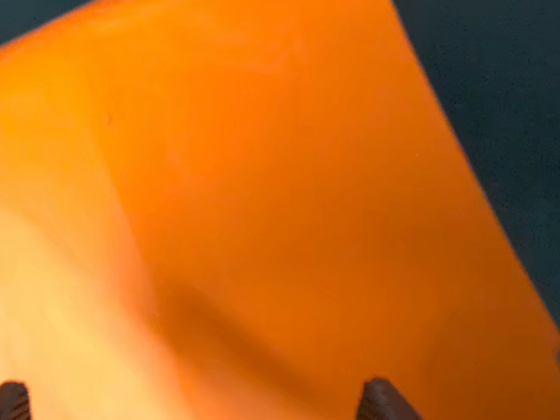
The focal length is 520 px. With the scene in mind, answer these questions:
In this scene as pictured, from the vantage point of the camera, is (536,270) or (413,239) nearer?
(413,239)

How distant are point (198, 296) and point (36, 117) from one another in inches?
2.41

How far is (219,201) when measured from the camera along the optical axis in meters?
0.133

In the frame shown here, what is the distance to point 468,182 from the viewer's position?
136 mm

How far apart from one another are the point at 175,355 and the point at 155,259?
2.3cm

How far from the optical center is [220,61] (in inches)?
5.13

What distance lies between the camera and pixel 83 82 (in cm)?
12.7

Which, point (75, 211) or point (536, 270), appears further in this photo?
point (536, 270)

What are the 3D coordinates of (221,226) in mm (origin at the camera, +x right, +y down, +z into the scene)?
(-16, 3, 134)

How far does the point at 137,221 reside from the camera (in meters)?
0.132

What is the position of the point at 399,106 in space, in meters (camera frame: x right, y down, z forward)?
(0.028, -0.024, 0.134)

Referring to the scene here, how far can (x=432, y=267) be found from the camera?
0.450 ft

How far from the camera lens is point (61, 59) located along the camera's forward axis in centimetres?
12.6

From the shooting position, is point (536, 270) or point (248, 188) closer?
point (248, 188)

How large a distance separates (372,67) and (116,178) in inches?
2.77

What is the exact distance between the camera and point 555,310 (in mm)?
199

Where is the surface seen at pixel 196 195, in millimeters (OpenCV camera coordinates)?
(-22, -4, 133)

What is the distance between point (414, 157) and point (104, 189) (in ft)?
0.256

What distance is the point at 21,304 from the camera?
12.9 centimetres

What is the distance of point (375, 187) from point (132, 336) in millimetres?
71
